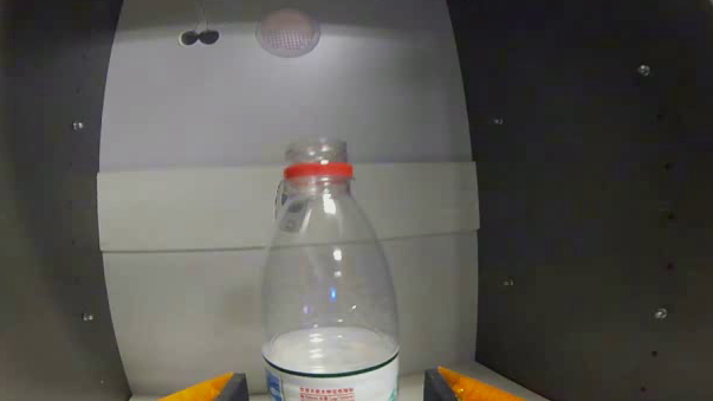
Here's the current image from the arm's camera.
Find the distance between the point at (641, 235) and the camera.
20.1 cm.
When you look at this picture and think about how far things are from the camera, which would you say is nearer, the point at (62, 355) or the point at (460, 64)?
The point at (62, 355).
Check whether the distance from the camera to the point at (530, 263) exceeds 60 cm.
No.
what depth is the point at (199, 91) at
31.9 cm.
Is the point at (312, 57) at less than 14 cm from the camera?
No.
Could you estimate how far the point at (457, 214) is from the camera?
37.9 cm.
